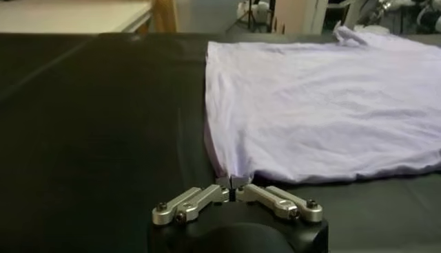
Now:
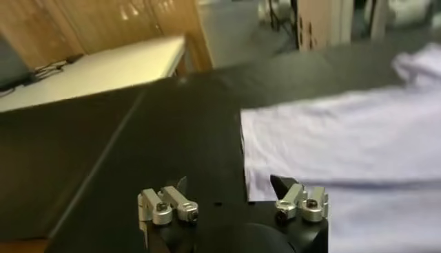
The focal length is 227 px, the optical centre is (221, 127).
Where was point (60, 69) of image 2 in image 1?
out of view
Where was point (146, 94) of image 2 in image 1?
[88, 43]
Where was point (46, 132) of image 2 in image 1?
out of view
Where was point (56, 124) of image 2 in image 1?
out of view
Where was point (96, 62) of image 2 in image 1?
[38, 5]
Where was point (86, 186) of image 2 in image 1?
out of view
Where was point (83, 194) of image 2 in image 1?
out of view
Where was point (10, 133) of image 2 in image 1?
out of view
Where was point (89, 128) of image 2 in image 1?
out of view
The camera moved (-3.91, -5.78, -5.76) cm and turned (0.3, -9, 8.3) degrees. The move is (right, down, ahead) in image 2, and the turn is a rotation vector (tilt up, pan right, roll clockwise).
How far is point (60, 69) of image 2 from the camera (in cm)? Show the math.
Same point in image 1: out of view, so can't triangulate
Depth by eye ≈ 92.9 cm
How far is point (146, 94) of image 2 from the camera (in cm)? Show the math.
Same point in image 1: (88, 43)
Lens distortion: small
With the camera's turn undone = (88, 43) rotated by (-0.3, 9, -8.3) degrees = (123, 67)
Parallax in y = 67 - 94 = -27 px
Pixels from centre = 67 - 127 = -60 px
Depth = (focal length · move down - pixels from centre · move ahead) / parallax = (227 · (-5.78) - (-60) · (-5.76)) / (-27) = (-1312.06 - 345.6) / (-27) = -1657.66 / (-27) = 61.4 cm
